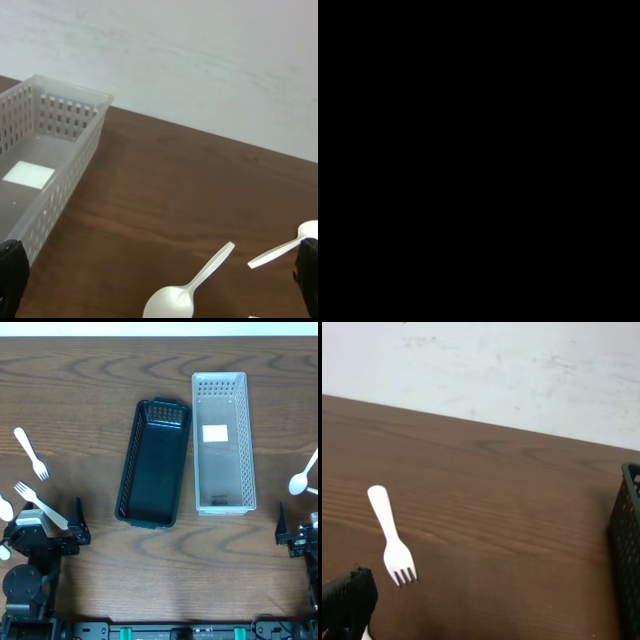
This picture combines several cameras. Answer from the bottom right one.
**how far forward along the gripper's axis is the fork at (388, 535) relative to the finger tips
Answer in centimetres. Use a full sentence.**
Depth-wise, along the approach, the fork at (388, 535) lies in front of the fingers by 18.1 cm.

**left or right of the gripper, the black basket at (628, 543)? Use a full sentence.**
To bring the tool in line with the black basket at (628, 543), nudge it right.

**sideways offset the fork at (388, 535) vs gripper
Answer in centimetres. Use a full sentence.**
Measured sideways from the fingers, the position of the fork at (388, 535) is 12.5 cm to the left.

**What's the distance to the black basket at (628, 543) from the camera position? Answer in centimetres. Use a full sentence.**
The image puts the black basket at (628, 543) at a depth of 28.0 cm.

